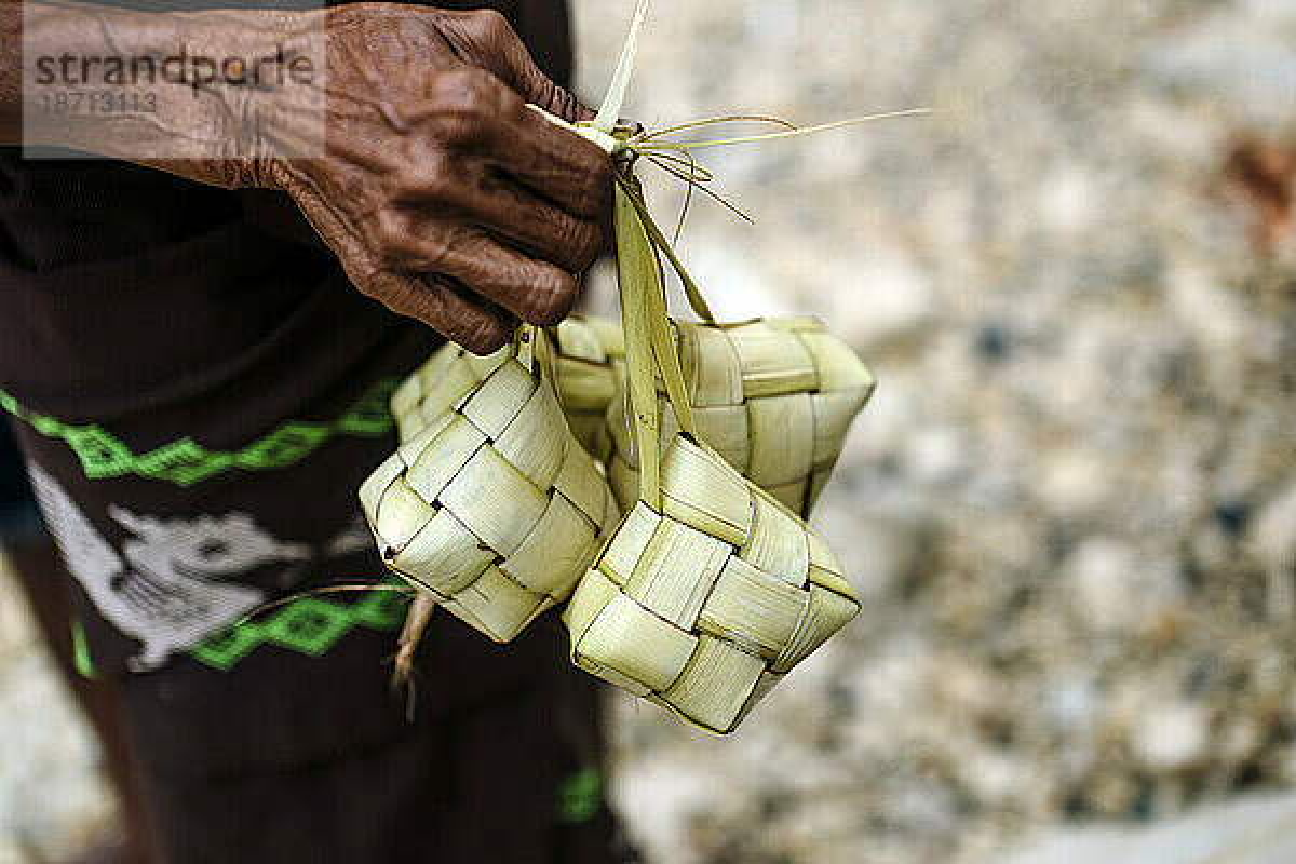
[request] Can you estimate how long the woven palm leaf pouch at (694, 545) is? Give it in m. Answer in JSON.
[reply] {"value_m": 0.195}
